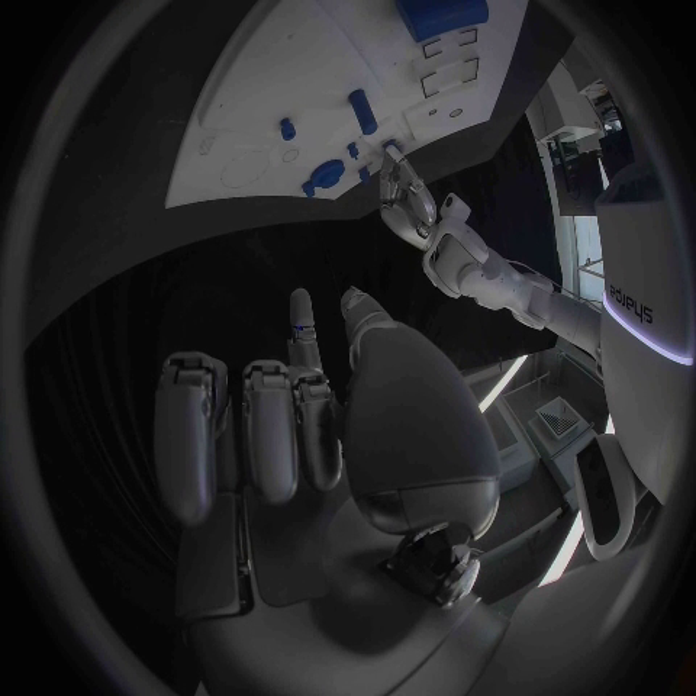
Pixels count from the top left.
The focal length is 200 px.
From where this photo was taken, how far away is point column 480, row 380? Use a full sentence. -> The z-distance from the camera to point column 480, row 380 is 2.306 m.
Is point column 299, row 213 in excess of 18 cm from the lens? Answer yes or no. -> Yes
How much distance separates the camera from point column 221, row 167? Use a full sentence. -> Point column 221, row 167 appears at a camera distance of 0.156 m.
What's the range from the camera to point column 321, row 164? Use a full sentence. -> In camera coordinates, point column 321, row 164 has a depth of 0.262 m.
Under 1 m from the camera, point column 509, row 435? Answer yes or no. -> No
